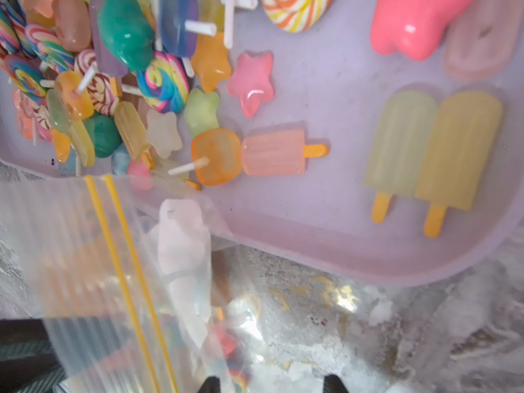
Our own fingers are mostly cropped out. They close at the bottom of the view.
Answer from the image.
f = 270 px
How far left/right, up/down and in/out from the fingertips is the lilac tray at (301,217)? About 12 mm to the right, 46 mm up and 36 mm forward.
